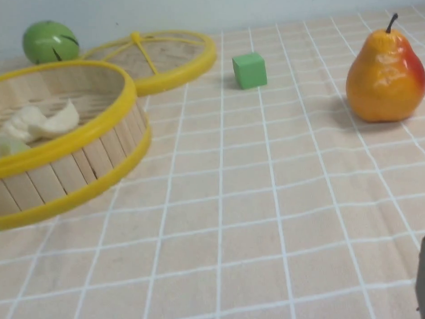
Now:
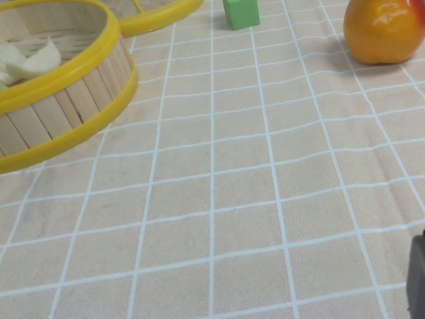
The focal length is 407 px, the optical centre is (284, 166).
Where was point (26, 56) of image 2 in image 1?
[47, 116]
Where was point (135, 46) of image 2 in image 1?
[149, 104]
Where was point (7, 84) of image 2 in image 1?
[28, 143]
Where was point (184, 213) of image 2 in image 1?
[192, 267]
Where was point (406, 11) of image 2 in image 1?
[404, 75]
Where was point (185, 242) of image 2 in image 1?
[192, 297]
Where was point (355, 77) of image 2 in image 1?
[357, 134]
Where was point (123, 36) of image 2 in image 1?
[139, 96]
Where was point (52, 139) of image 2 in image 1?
[67, 195]
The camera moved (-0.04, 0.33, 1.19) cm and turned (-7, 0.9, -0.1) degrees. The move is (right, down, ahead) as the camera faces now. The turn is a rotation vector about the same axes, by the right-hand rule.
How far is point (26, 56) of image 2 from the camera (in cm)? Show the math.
Same point in image 1: (47, 116)
Lens distortion: small
Corrected for the turn = (47, 116) rotated by (7, -0.9, 0.1) degrees = (33, 63)
Shift in x = 33 - 26 = 7 px, too small to triangulate
Estimated depth: about 43.3 cm
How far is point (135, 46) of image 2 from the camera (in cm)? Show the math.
Same point in image 1: (149, 104)
Lens distortion: small
Corrected for the turn = (149, 104) rotated by (7, -0.9, 0.1) degrees = (138, 51)
Shift in y = 51 - 46 = 5 px, too small to triangulate
Estimated depth: about 49.4 cm
